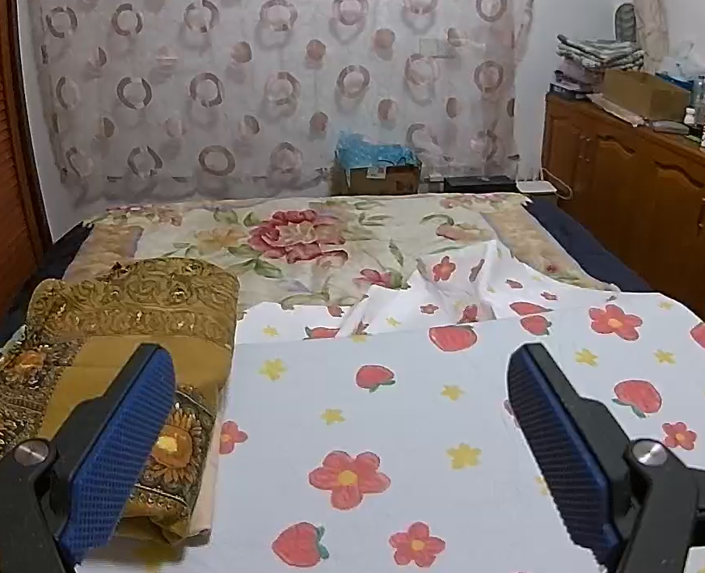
[request] distance from camera to point (593, 135)?
[reply] The image puts point (593, 135) at a depth of 1.85 metres.
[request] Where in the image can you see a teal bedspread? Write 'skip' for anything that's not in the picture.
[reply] skip
[request] Give the pixel coordinates of a floral bedspread. Write 'skip' for anything that's not in the picture.
[reply] (321, 248)
